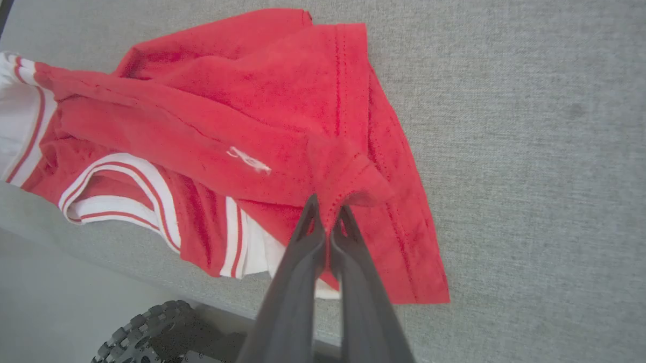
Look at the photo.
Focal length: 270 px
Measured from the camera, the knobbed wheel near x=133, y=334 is 45.3 centimeters away.
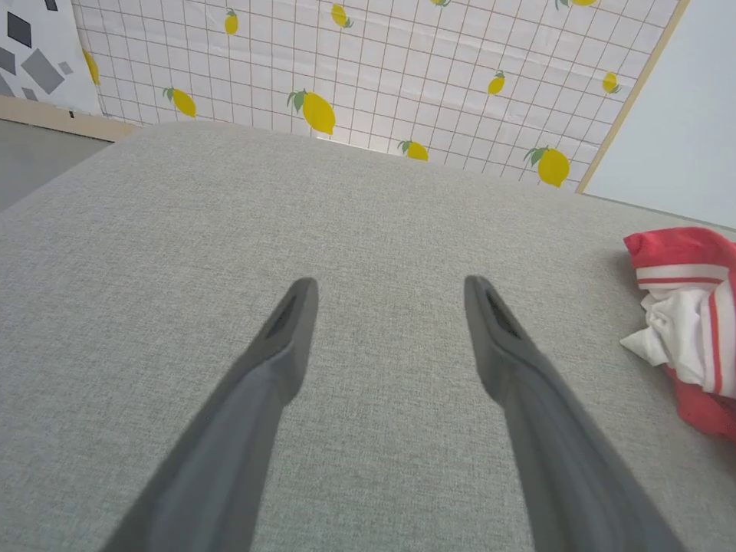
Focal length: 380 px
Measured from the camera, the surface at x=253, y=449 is 6.6 centimeters away.
